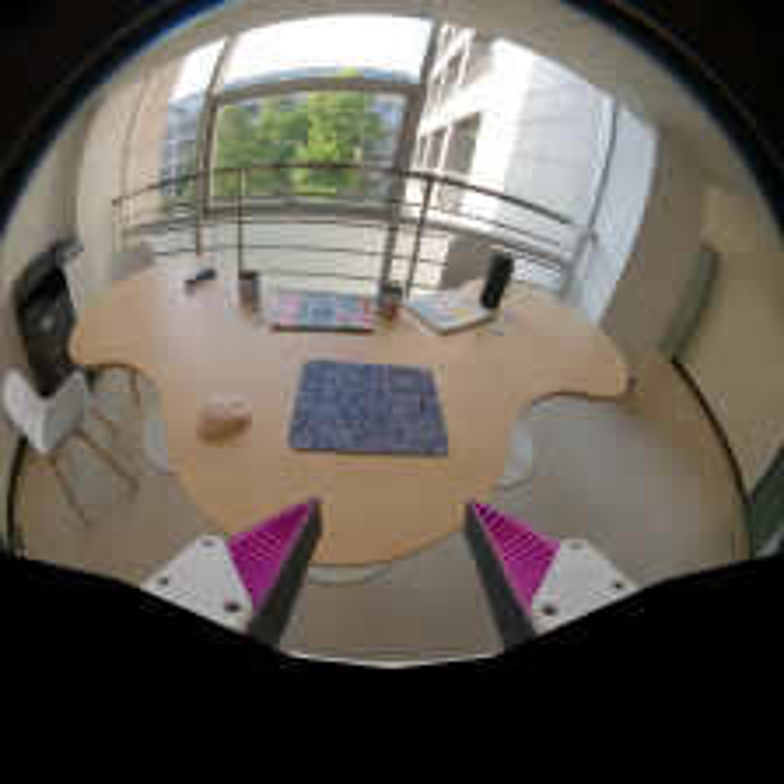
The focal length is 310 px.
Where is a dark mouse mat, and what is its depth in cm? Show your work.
Position in the image: (369, 407)
Endpoints: (295, 407), (439, 407)
Apparent span = 439 − 295 = 144 px
Physical span ≈ 29.7 cm
Distance = focal length × physical span / apparent span = 310 × 29.7 / 144 = 63.9 cm
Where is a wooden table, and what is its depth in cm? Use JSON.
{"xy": [211, 491], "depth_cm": 42.4}
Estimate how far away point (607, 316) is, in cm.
183.1
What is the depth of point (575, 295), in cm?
215.2
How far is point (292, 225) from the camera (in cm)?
190.1
